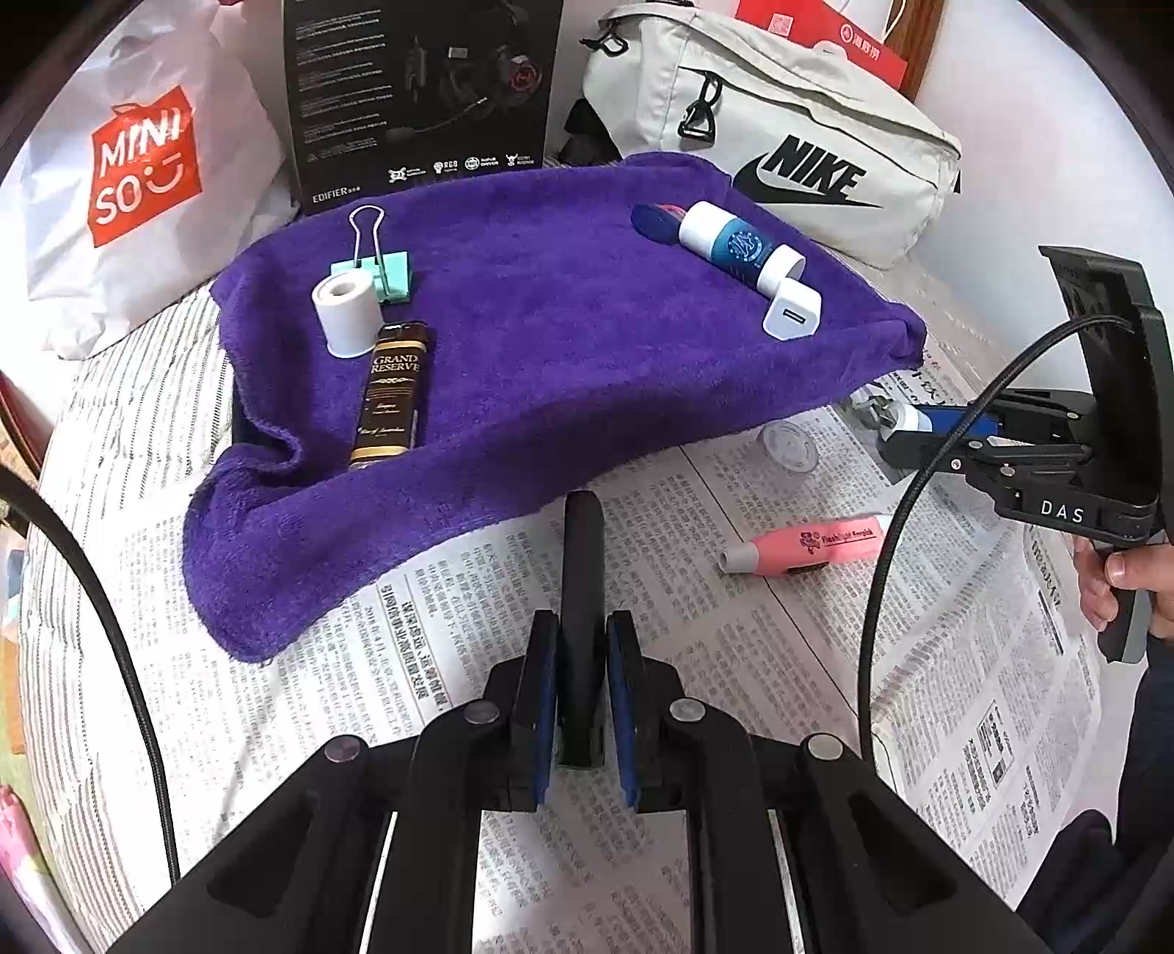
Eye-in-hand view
A curtain drawn across the picture starting from the left side would cover which first, the flat black block at 584,587 or the white roll? the white roll
If I poke the white roll on its left side, will it slide toward the centre of the photo? yes
